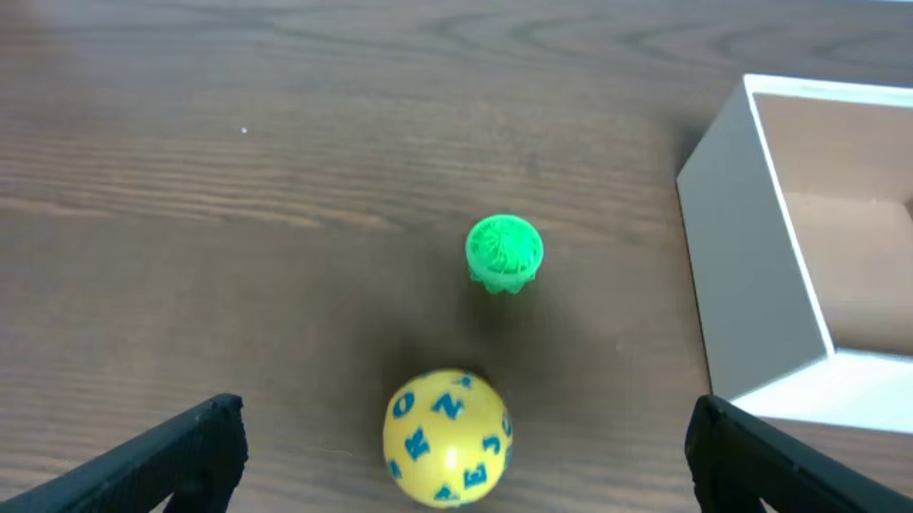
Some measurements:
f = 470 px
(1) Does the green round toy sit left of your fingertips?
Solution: No
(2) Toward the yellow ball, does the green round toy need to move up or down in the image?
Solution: Down
